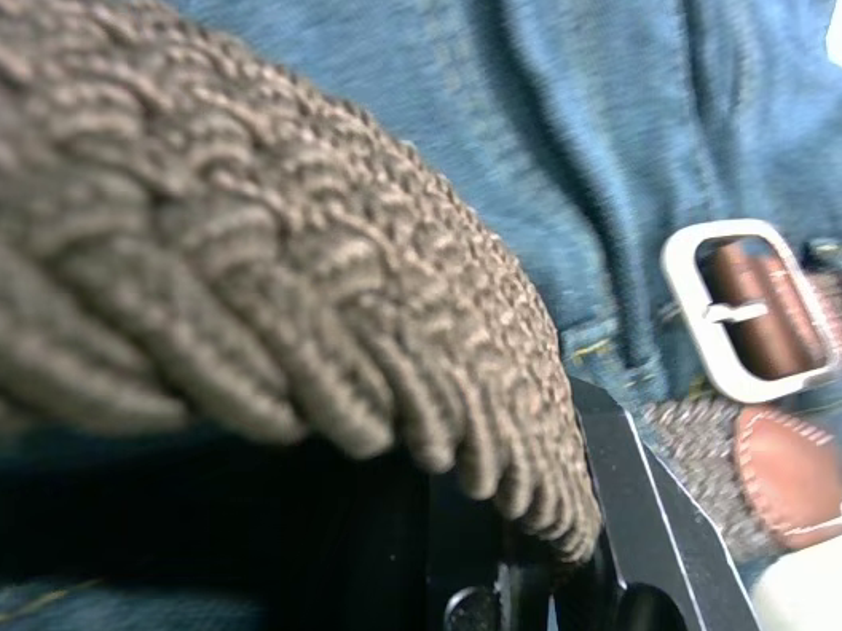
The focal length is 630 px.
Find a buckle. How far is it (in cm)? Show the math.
Location: (705, 317)
Opposite edges: (714, 222), (787, 394)
Span in the image = sqrt((787 - 714)^2 + (394 - 222)^2) = 187 px
Real span: about 4.2 cm
Distance from the camera = focal length * real span / span in the image = 630 * 4.2 / 187 = 14.1 cm
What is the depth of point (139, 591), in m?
0.070
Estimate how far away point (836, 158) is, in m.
0.213
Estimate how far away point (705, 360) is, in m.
0.127
